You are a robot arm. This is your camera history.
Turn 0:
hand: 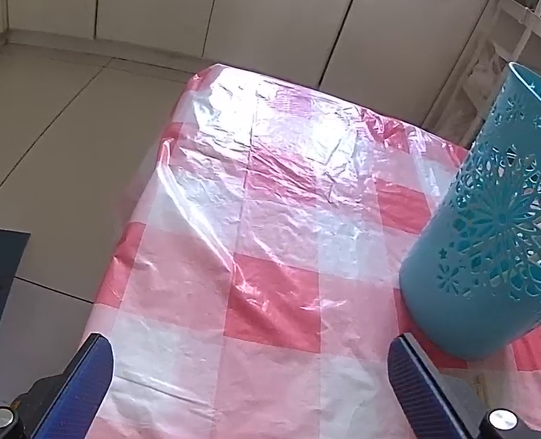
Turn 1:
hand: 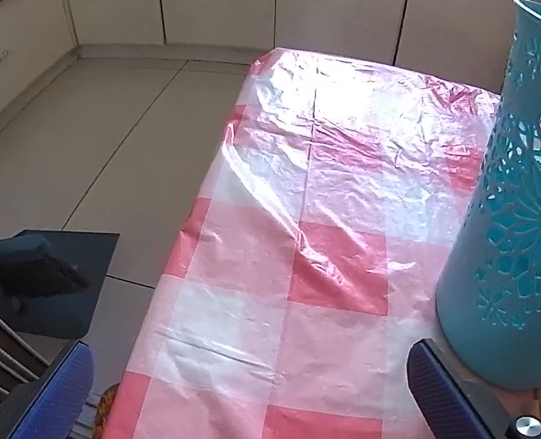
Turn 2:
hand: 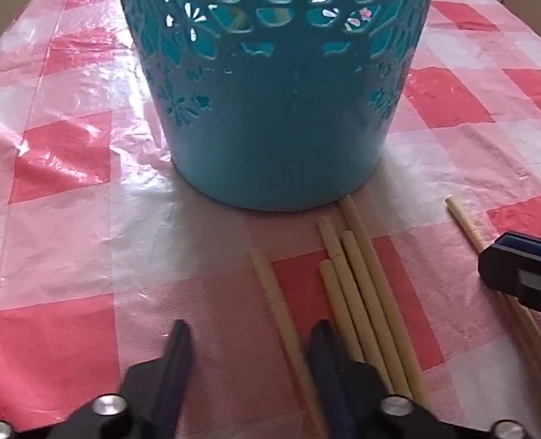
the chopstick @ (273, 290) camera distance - 14.4 cm
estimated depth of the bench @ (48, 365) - 12.0 cm
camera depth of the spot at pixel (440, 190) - 17.6 cm
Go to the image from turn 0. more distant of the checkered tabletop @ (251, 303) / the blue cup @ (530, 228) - The checkered tabletop
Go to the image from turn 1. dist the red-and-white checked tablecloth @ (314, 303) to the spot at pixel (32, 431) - 16.2 cm
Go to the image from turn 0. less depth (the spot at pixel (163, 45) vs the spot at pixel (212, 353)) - The spot at pixel (212, 353)
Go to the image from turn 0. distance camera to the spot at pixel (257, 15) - 103.7 cm
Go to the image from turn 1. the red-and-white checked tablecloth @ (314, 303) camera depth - 20.8 cm
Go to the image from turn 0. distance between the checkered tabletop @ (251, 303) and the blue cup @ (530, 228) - 15.6 cm
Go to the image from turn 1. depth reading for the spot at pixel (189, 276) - 21.2 cm
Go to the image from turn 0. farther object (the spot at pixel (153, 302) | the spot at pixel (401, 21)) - The spot at pixel (401, 21)
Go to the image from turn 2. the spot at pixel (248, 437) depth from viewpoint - 11.1 cm
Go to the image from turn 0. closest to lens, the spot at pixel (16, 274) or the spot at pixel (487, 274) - The spot at pixel (487, 274)
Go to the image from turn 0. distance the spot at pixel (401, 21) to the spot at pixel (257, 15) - 42.4 cm
